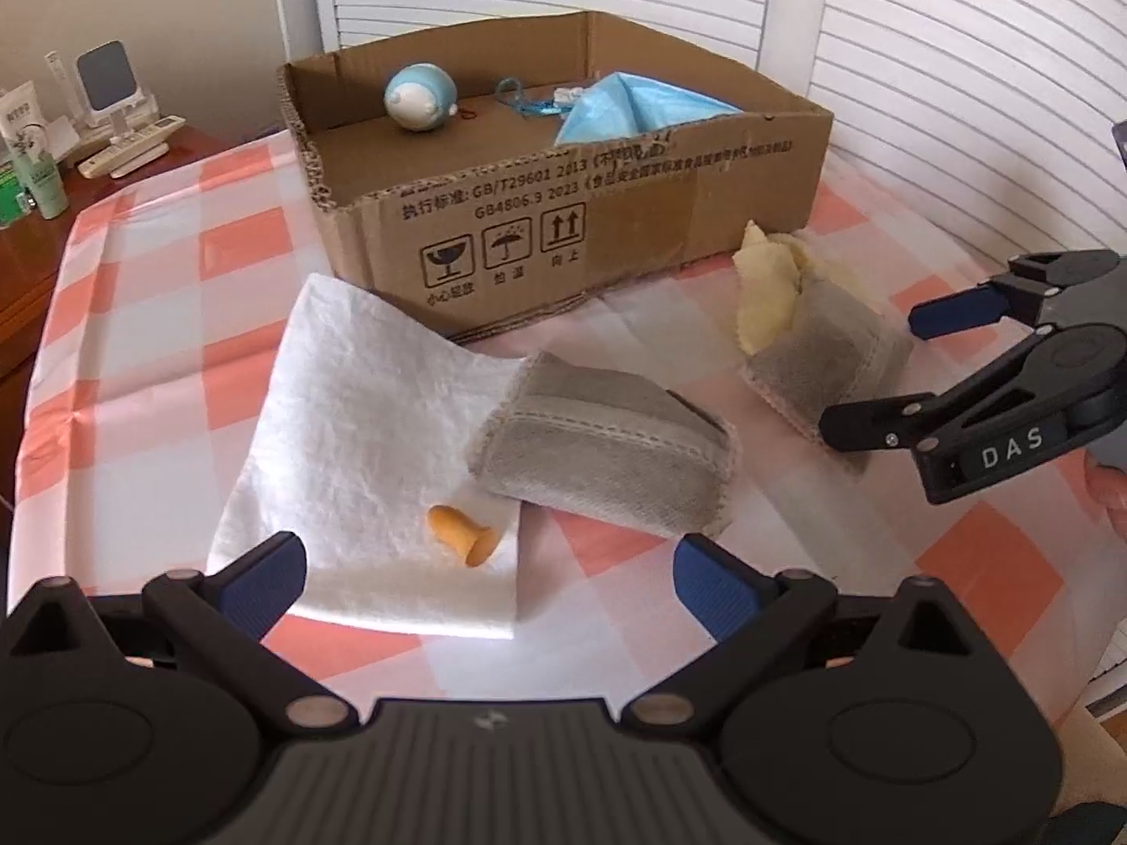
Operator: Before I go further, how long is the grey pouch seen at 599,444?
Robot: About 83 millimetres
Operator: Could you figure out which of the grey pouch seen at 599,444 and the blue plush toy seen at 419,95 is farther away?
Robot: The blue plush toy
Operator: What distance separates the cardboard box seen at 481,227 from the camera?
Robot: About 205 millimetres
